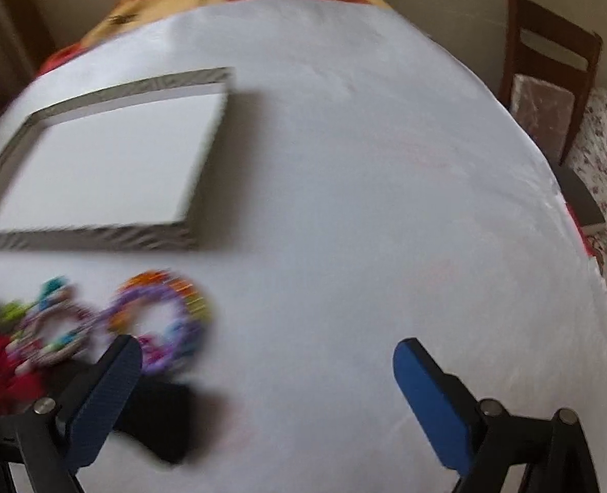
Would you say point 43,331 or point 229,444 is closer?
point 229,444

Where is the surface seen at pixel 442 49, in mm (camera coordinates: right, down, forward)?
(223, -298, 382)

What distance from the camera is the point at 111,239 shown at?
0.682ft

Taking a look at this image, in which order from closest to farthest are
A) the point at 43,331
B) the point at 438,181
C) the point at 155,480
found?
the point at 155,480
the point at 43,331
the point at 438,181

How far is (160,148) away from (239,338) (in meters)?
0.214

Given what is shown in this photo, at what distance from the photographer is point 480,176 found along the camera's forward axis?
0.272 meters

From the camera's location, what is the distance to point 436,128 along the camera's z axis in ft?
1.007

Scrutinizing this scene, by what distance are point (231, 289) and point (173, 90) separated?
27.4cm

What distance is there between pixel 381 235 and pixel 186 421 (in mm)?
184

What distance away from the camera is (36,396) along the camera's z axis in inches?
5.71

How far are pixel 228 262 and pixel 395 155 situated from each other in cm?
18.2

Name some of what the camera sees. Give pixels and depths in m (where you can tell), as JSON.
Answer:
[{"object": "wooden chair", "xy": [547, 53]}, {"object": "shallow black-and-white striped box", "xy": [84, 241], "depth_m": 0.209}]

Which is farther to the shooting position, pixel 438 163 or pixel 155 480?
pixel 438 163

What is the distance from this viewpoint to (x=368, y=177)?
265 millimetres

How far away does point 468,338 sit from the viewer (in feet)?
0.630

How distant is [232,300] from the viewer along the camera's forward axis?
20.6 centimetres

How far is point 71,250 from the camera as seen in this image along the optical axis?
0.224m

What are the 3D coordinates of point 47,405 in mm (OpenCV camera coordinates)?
(-66, 43, 55)
